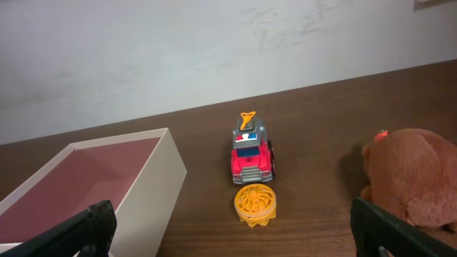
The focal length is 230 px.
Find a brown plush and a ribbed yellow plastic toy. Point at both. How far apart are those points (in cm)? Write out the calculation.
Brown plush: at (411, 157), depth ≈ 21.4 cm
Ribbed yellow plastic toy: at (255, 197), depth ≈ 28.5 cm
Gap in the image plane ≈ 14.9 cm
Depth gap = 28.5 - 21.4 = 7.1 cm
Straight-line distance = sqrt(gap in the image plane^2 + depth gap^2) = sqrt(14.9^2 + 7.1^2) = 16.5 cm
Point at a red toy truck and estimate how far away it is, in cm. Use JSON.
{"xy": [253, 156], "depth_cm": 32.5}
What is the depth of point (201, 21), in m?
0.542
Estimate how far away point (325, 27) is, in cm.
52.5
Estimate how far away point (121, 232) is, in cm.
23.2
